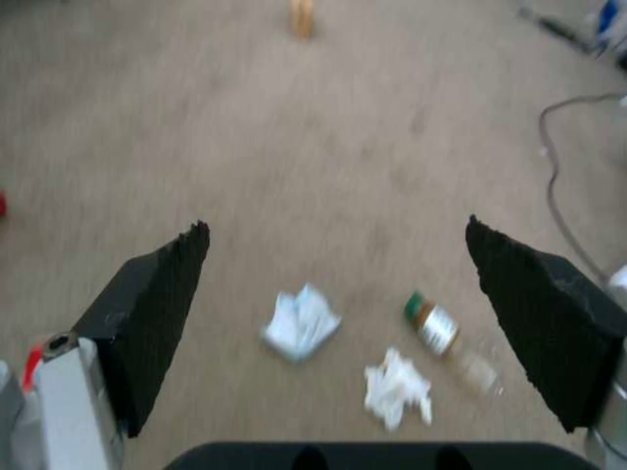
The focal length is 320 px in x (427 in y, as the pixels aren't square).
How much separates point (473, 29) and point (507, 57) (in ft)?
0.652

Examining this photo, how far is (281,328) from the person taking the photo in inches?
20.44

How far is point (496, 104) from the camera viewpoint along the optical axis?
3.635 ft

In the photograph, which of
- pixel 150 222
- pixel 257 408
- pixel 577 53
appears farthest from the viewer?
pixel 577 53

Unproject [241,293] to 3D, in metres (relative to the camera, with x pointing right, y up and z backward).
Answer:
(-0.128, -0.082, -0.552)

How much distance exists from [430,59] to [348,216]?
2.517ft

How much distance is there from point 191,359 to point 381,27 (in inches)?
46.04

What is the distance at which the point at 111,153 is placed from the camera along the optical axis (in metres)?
0.655

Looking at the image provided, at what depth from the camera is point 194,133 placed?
2.407ft

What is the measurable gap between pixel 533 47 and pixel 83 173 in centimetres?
179.1

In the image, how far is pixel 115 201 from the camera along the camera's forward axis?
1.958 feet

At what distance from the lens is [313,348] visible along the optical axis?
512 millimetres

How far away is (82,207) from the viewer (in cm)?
57.7

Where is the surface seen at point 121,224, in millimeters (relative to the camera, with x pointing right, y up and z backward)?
(-353, 9, -575)

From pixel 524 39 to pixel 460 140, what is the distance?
0.941 meters

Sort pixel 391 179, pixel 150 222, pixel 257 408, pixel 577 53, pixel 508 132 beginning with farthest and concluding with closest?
pixel 577 53
pixel 508 132
pixel 391 179
pixel 150 222
pixel 257 408

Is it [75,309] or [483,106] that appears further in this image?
[483,106]

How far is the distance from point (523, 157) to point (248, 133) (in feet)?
2.697

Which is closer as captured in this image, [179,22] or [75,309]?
[75,309]

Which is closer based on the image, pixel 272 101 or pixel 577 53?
pixel 272 101

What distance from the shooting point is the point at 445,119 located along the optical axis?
38.93 inches

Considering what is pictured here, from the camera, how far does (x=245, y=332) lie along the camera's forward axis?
0.517 metres

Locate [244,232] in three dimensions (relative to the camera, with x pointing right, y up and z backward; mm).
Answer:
(-137, -2, -620)
